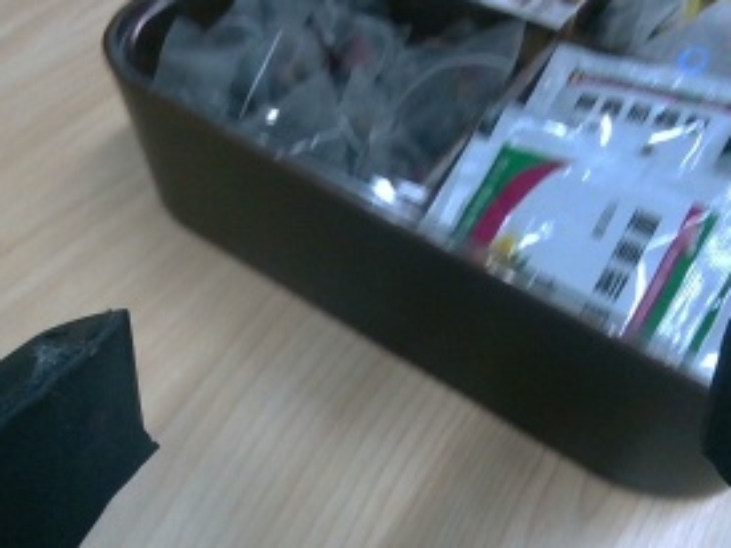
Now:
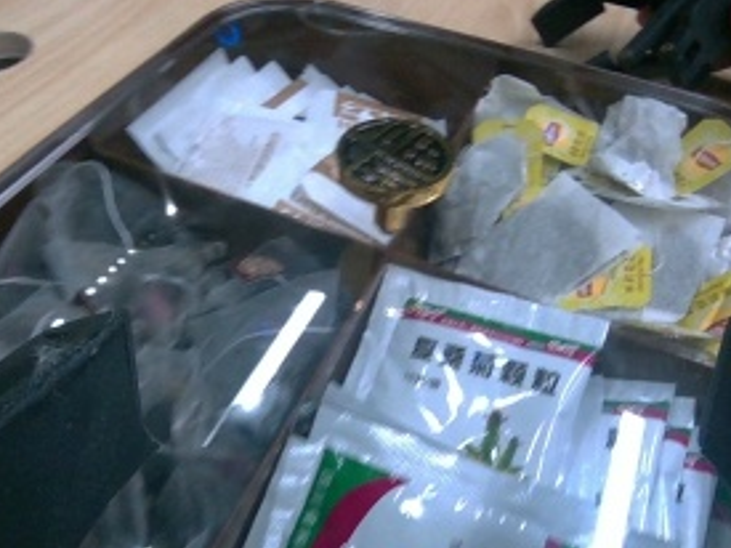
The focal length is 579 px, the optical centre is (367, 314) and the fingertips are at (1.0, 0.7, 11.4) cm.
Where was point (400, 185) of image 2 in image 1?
out of view
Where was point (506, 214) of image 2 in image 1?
[665, 24]
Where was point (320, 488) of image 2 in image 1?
[497, 171]
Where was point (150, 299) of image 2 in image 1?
[359, 40]
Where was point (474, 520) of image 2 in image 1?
[630, 188]
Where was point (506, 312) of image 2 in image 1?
[663, 80]
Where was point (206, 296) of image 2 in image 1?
[399, 55]
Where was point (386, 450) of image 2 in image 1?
[557, 145]
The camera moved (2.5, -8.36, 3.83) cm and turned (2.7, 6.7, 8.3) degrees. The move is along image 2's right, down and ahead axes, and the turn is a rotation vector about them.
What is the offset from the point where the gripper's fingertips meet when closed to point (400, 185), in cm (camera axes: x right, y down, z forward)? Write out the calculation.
In image 1: out of view, so can't triangulate
Depth ≈ 15.0 cm
Right of the camera = (x - centre x) * depth / focal length = (400 - 367) * 15.0 / 579 = 0.9 cm
Down from the camera = (y - centre y) * depth / focal length = (185 - 314) * 15.0 / 579 = -3.3 cm
Offset = (right, down, depth) - fingertips = (0.9, -3.3, 15.0) - (1.0, 0.7, 11.4) = (-0.1, -4.0, 3.6) cm
Would the fingertips close on that exact spot? no
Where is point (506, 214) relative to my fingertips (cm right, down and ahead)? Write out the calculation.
In image 1: (665, 24)
Lens distortion: small
With the camera's turn undone = (665, 24) rotated by (-2.7, -6.7, -8.3) degrees = (539, 37)
Disparity in y = 37 - 214 = -177 px
Pixels from centre = 37 - 314 = -277 px
Depth = (focal length * move down - pixels from centre * move ahead) / disparity = (579 * (-8.36) - (-277) * 3.83) / (-177) = (-4840.44 - (-1060.91)) / (-177) = -3779.53 / (-177) = 21.4 cm
Right of the camera = (x - centre x) * depth / focal length = (506 - 367) * 21.4 / 579 = 5.1 cm
Down from the camera = (y - centre y) * depth / focal length = (214 - 314) * 21.4 / 579 = -3.7 cm
Offset = (right, down, depth) - fingertips = (5.1, -3.7, 21.4) - (1.0, 0.7, 11.4) = (4.1, -4.4, 10.0) cm
Would the fingertips close on that exact spot? no
